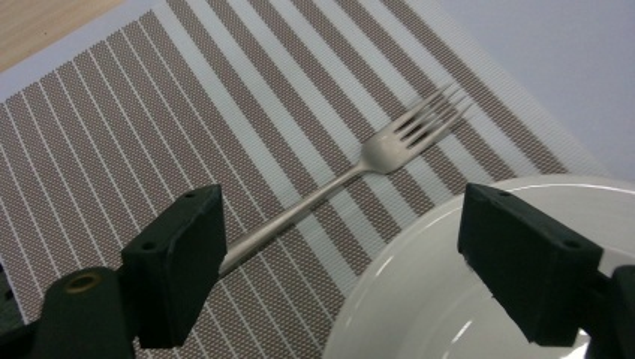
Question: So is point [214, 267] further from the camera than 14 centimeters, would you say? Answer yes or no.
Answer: no

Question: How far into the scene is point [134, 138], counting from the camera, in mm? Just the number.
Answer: 200

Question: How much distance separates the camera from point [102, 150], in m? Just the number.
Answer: 0.200

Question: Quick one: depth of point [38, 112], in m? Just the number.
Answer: 0.210

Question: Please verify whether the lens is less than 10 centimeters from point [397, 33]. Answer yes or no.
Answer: no

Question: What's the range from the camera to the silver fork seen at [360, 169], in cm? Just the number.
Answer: 18.2

